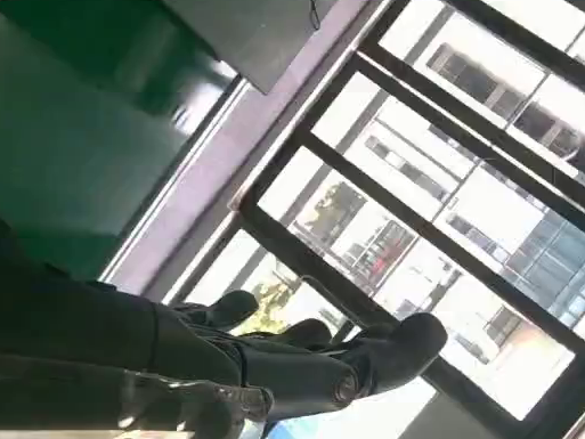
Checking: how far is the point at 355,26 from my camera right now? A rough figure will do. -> roughly 242 centimetres
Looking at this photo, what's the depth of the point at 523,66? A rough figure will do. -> roughly 228 centimetres
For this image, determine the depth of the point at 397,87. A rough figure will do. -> roughly 244 centimetres
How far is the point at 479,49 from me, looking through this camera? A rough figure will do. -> roughly 235 centimetres
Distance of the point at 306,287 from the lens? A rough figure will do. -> roughly 246 centimetres
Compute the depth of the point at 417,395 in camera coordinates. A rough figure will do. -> roughly 225 centimetres
